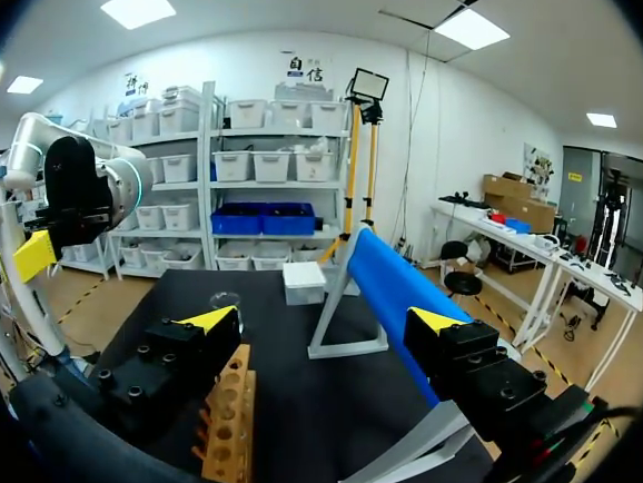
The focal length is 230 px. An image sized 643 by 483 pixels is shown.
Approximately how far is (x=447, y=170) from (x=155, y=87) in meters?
3.63

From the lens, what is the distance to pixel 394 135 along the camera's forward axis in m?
2.29

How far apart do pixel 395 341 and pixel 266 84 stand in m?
2.48

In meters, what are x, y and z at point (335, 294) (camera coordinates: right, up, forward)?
(0.023, -0.088, 0.383)

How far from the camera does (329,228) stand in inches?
81.17

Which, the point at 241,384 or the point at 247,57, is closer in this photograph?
the point at 241,384

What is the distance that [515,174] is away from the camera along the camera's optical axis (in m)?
2.59

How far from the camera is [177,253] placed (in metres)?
1.91

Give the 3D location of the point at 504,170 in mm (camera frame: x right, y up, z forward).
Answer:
(2805, 1034, 2664)

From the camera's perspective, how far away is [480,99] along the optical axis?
2.26 m

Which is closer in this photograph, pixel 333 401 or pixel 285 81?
pixel 333 401

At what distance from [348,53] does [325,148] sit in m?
1.42

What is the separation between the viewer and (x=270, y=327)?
512mm

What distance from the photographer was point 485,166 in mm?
2591

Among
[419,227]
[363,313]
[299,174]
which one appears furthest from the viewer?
[419,227]

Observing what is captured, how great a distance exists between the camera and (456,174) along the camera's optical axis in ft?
8.40

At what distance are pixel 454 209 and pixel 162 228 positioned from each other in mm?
2735
